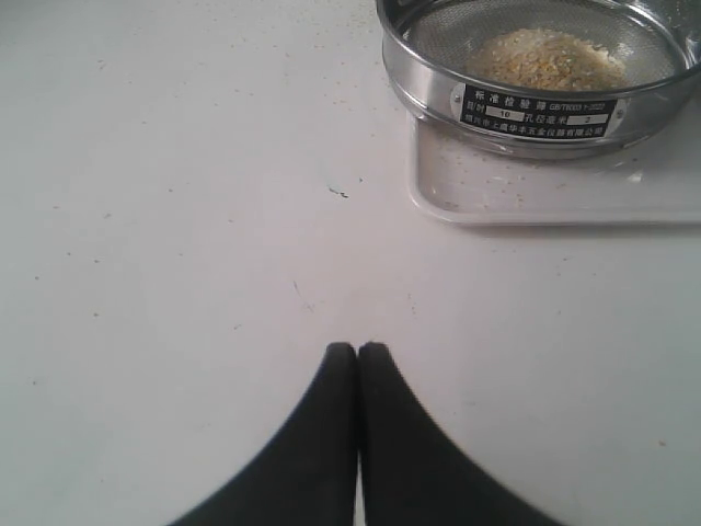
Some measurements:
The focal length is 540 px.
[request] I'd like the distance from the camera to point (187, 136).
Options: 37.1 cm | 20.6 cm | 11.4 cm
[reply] 37.1 cm
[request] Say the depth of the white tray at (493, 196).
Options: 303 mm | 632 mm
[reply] 303 mm
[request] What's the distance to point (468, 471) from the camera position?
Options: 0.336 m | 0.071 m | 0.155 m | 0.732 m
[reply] 0.071 m
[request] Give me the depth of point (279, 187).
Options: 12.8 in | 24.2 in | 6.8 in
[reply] 12.8 in
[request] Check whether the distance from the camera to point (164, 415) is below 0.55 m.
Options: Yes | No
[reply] Yes
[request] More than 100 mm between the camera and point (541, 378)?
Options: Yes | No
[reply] Yes
